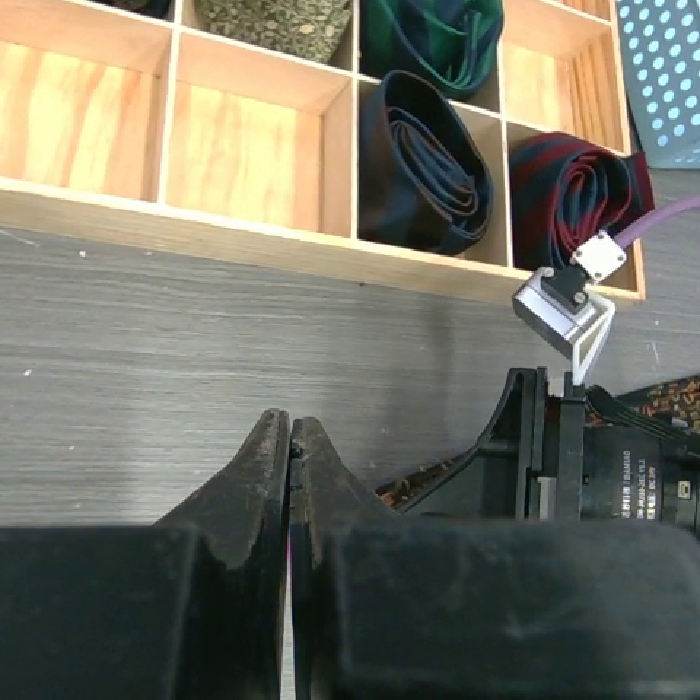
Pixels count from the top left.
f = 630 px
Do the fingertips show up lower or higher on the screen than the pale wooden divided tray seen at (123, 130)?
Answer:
lower
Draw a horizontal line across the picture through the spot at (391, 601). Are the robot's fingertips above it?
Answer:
yes
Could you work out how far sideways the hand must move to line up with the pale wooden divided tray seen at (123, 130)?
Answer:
left 3.9 inches
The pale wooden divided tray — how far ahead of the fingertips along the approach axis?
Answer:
10.0 inches
